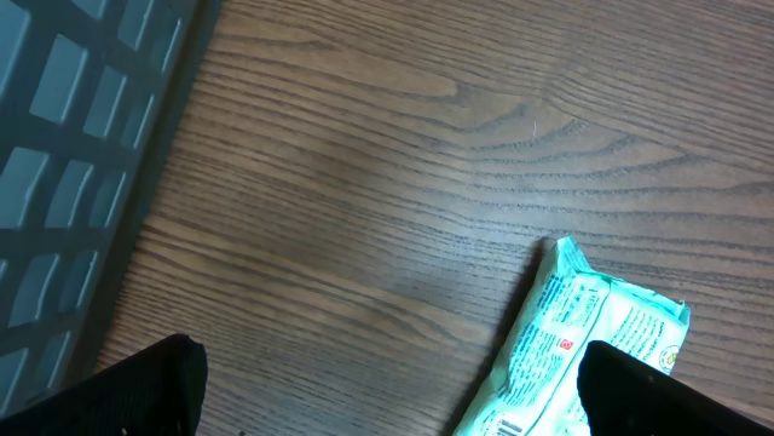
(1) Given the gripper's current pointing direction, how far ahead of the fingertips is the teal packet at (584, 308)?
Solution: 7.4 cm
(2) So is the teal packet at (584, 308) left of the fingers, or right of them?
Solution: right
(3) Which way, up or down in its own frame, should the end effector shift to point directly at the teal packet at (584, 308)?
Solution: down
